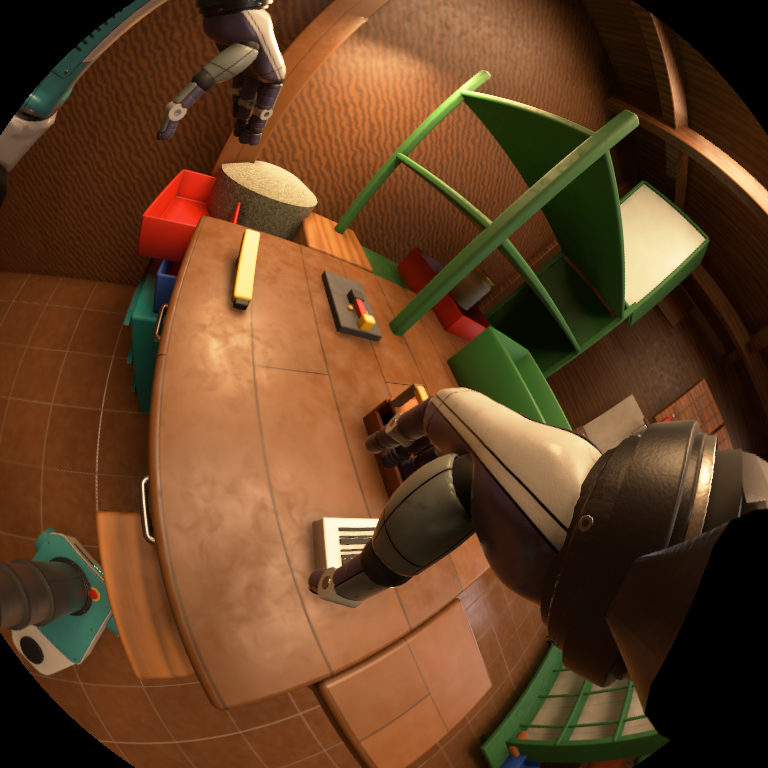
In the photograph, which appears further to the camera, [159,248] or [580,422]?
[580,422]

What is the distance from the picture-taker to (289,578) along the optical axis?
25.4 cm

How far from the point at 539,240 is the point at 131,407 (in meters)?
3.049

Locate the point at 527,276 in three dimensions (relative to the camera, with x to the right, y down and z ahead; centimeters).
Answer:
(40.7, -30.5, 66.8)

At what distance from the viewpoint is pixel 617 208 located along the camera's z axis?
1.543ft

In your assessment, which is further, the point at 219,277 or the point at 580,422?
the point at 580,422

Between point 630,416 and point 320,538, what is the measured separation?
3.222 meters

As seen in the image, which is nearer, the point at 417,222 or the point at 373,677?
the point at 373,677

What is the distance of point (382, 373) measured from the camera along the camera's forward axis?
593mm

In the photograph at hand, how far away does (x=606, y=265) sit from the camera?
0.895 metres

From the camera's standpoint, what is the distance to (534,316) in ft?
5.635

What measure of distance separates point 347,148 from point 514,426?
152.1 cm

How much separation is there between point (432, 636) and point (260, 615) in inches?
10.64

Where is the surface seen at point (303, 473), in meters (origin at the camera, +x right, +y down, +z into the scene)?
(-0.110, 0.122, 0.351)

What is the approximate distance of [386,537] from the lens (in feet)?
0.269

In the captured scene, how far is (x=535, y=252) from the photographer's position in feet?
6.724

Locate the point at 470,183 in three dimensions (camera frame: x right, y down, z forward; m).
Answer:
(0.541, -1.255, 1.348)

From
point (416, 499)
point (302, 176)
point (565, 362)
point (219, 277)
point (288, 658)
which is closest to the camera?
point (416, 499)

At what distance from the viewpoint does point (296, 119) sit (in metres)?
0.793

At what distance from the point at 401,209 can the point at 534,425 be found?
5.666ft

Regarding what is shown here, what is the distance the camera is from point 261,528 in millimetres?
272

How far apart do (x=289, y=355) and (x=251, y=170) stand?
2.683 ft

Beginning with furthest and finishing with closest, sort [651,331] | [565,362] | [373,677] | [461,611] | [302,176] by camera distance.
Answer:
[651,331] → [565,362] → [302,176] → [461,611] → [373,677]
